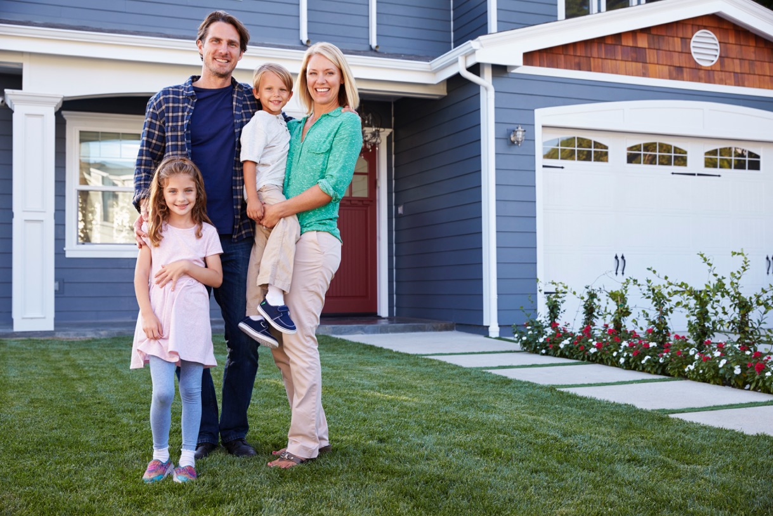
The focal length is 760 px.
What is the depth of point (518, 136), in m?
7.398
